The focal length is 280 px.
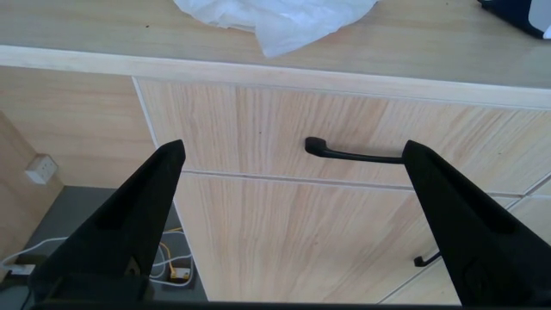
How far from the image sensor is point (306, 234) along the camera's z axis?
0.451 m

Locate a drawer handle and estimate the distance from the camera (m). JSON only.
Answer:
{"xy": [353, 153], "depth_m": 0.316}

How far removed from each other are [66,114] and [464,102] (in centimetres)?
101.4

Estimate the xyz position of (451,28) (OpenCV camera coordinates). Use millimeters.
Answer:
(190, -138, 300)

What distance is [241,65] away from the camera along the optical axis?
24.0cm

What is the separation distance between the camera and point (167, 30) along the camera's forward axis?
262mm

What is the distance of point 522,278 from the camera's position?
2.61 inches

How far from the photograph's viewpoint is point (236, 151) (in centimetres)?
32.2

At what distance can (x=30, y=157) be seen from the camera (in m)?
0.966

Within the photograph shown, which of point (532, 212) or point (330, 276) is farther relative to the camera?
point (330, 276)

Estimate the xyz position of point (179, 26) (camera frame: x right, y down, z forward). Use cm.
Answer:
(-9.0, -12.5, 26.8)

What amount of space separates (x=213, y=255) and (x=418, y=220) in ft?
1.172

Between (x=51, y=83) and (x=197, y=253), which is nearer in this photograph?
(x=197, y=253)

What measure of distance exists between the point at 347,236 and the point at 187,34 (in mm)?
363

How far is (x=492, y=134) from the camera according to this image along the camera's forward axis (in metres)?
0.304

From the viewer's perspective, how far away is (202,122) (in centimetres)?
29.5

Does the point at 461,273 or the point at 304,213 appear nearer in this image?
the point at 461,273

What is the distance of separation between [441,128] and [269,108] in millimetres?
181
